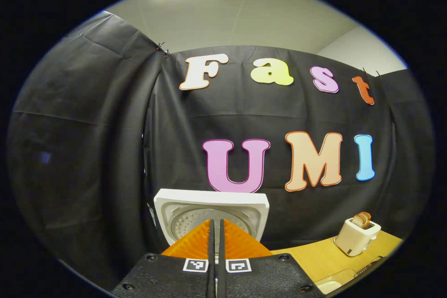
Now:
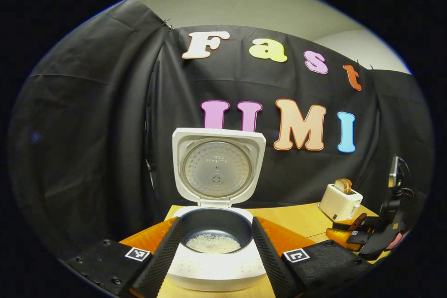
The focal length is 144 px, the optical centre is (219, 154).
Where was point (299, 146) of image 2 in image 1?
[314, 183]
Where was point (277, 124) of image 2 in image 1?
[288, 163]
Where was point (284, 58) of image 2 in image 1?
[290, 79]
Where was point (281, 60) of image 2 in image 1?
[287, 83]
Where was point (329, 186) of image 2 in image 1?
[346, 221]
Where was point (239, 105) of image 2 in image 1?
[244, 144]
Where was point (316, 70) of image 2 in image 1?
[326, 89]
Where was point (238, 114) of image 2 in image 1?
[243, 155]
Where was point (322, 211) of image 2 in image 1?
[337, 247]
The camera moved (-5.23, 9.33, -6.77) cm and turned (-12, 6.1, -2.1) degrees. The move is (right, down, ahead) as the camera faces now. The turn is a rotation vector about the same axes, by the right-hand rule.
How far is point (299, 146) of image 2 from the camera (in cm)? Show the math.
Match in image 1: (314, 183)
Lens distortion: too large to triangulate
Depth by eye ≈ 68.5 cm
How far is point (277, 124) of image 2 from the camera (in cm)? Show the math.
Match in image 1: (288, 163)
Lens distortion: too large to triangulate
Depth by eye ≈ 67.5 cm
